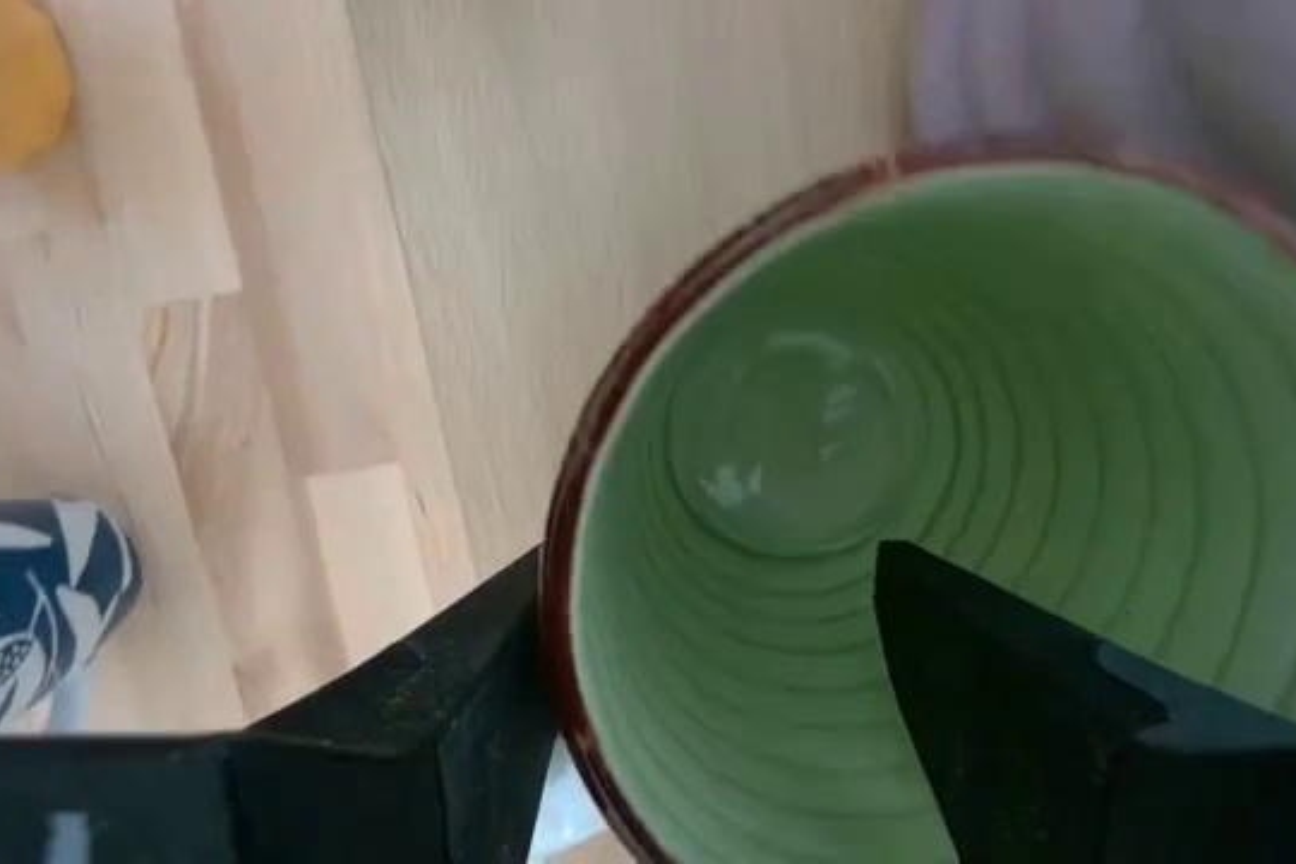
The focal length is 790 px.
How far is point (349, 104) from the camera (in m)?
0.30
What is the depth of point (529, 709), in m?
0.08
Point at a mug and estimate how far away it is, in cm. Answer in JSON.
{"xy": [18, 567], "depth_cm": 26.3}
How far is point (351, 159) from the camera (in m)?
0.30
